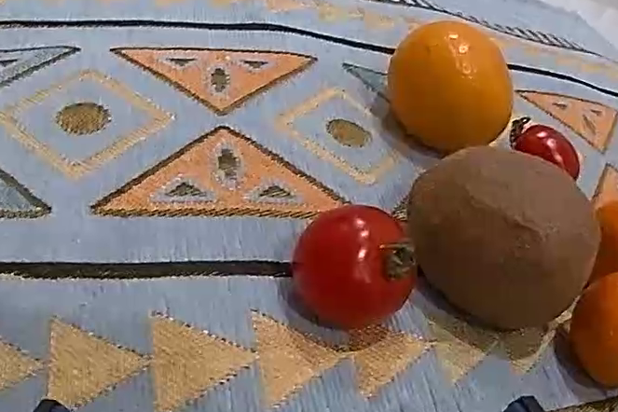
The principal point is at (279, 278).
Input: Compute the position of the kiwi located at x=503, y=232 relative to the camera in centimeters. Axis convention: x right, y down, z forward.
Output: (6.2, -0.6, 15.4)
